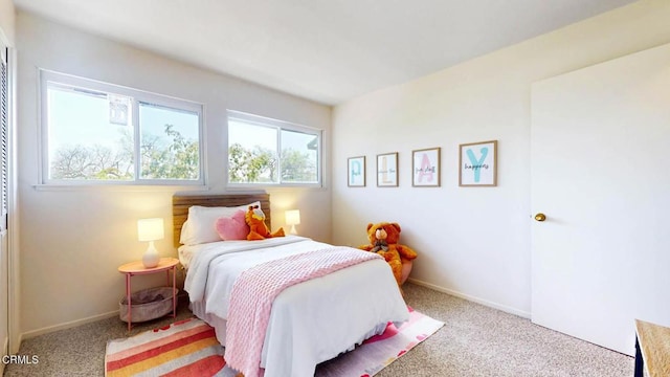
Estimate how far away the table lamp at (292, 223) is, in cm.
352.8
